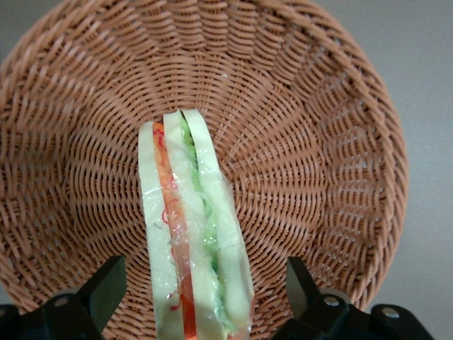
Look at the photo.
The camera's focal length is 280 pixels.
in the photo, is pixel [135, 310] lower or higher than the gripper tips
Lower.
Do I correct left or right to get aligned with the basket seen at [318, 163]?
Right.
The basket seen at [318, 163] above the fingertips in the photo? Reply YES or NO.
YES.
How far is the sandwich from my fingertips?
Roughly 28 mm.
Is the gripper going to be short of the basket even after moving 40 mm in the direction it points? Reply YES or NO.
YES.
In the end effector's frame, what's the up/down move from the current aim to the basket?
Up: 50 mm.
